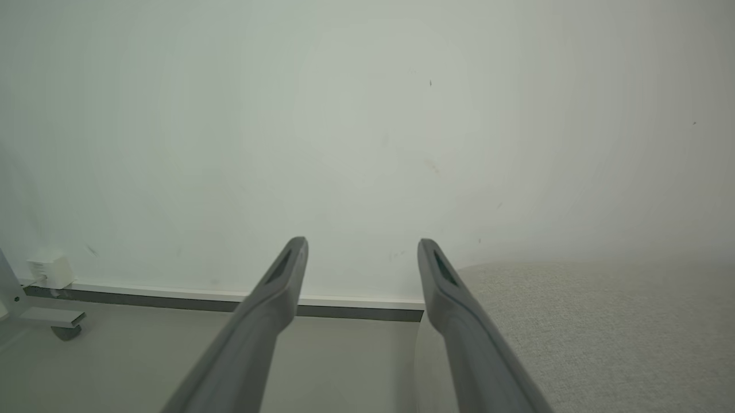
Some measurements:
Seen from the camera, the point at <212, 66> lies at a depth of 542 mm.
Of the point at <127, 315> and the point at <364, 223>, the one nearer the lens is the point at <364, 223>.
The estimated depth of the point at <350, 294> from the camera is 763 mm.
